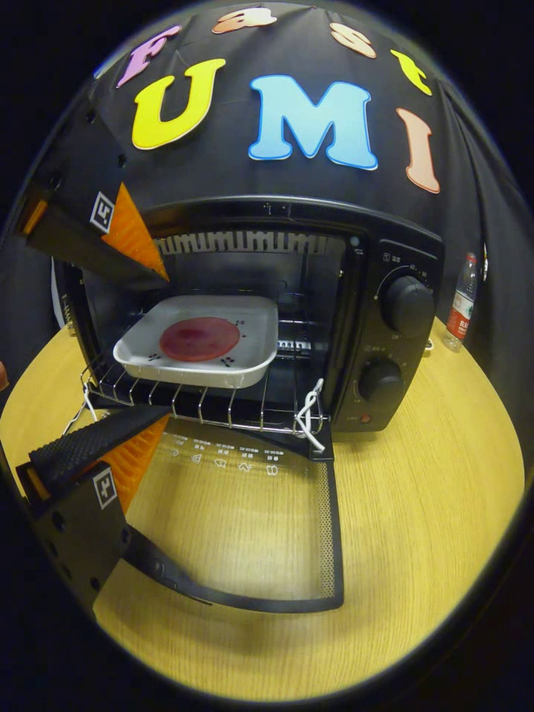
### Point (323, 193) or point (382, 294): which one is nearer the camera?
Out of point (323, 193) and point (382, 294), closest to the camera is point (382, 294).

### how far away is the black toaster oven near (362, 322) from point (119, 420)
Going straight from point (119, 420) to the black toaster oven near (362, 322) covers 16.3 cm.

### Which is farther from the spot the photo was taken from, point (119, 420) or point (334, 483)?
Of the pair point (119, 420) and point (334, 483), the one farther out is point (334, 483).

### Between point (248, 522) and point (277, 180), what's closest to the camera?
Looking at point (248, 522) and point (277, 180), what sits nearer the lens is point (248, 522).

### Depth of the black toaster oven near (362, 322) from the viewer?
In this image, the depth of the black toaster oven near (362, 322) is roughly 13.2 cm.

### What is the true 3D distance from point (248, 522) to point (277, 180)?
Measured in 3D, the distance from point (248, 522) to point (277, 180) is 62.9 cm.

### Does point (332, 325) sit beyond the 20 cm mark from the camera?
No.

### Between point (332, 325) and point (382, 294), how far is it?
Point (332, 325) lies at a distance from point (382, 294) of about 4.2 cm.

